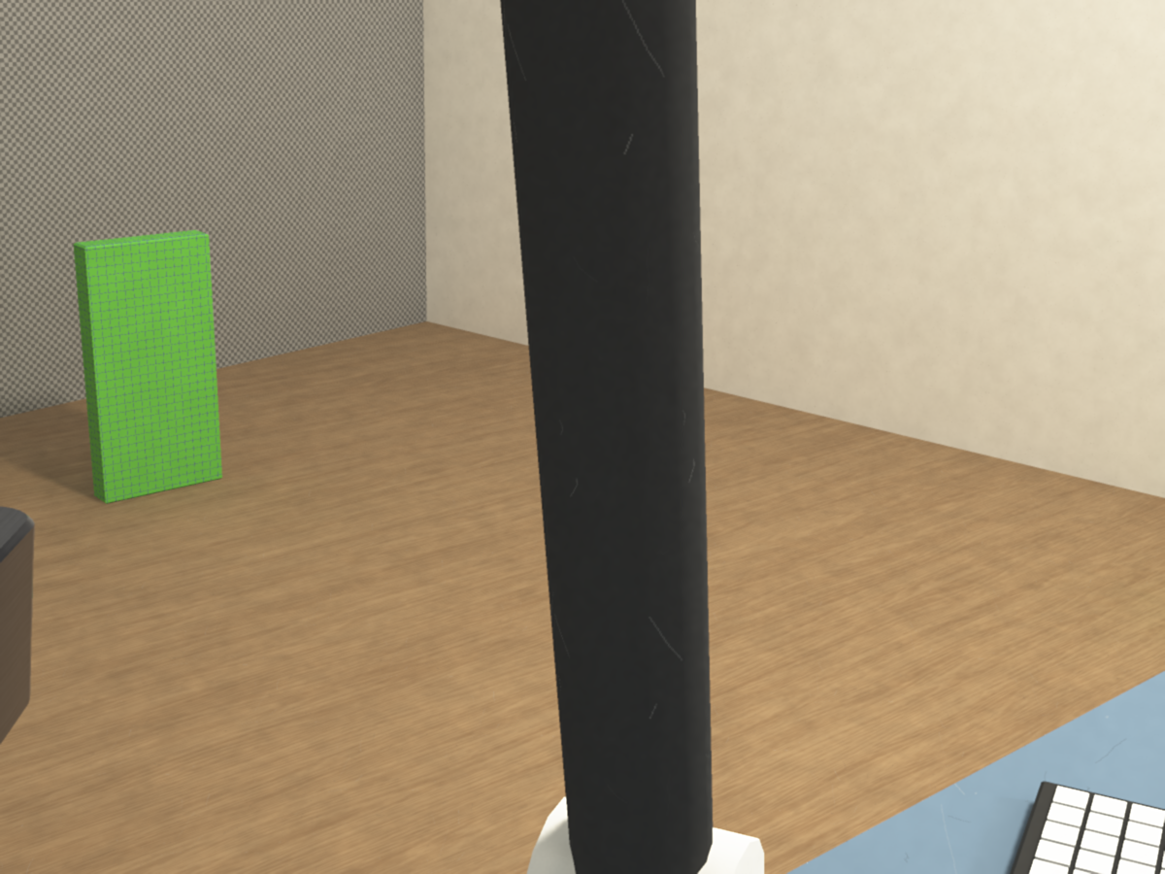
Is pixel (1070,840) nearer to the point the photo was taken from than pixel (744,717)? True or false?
true
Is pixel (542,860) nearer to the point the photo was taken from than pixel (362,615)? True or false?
true
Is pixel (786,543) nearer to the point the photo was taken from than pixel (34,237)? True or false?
true
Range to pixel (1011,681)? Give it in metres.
2.62 metres
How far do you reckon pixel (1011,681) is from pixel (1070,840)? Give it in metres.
1.95 metres
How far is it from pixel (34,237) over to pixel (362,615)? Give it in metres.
1.72 metres
